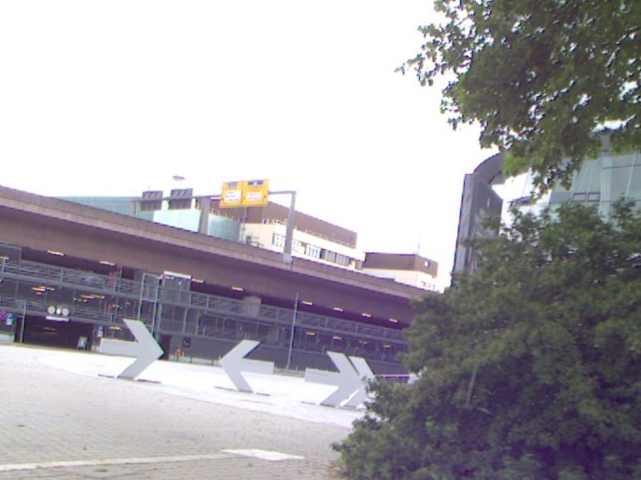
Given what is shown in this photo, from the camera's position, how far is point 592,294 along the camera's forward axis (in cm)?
1023

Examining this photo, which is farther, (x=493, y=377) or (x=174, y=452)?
(x=174, y=452)

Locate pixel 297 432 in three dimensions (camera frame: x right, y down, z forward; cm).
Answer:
(-43, 337, 1648)

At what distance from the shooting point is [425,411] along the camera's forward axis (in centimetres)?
1064

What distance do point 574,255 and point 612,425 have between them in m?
2.33

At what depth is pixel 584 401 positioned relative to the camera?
948cm

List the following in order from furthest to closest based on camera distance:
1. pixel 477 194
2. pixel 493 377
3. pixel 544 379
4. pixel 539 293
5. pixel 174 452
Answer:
pixel 477 194, pixel 174 452, pixel 539 293, pixel 493 377, pixel 544 379

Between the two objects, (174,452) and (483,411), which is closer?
(483,411)

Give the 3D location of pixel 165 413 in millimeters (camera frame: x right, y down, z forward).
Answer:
(-2942, 3189, 17402)

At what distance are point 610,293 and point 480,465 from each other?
235 centimetres

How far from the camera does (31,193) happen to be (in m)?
77.3

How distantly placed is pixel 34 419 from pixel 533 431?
303 inches

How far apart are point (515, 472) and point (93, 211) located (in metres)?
74.9

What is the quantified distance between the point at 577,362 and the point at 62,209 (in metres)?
73.3

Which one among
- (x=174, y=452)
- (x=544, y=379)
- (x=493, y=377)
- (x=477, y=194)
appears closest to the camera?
(x=544, y=379)

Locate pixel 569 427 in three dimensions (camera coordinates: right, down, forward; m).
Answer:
(2.67, 1.93, 9.59)

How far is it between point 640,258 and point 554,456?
269 cm

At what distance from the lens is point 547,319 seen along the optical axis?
10268mm

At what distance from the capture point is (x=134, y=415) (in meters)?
16.3

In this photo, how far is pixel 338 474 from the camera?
438 inches

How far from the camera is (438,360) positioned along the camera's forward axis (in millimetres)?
10977

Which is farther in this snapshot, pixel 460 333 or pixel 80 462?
pixel 460 333

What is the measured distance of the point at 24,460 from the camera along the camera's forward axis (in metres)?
9.64
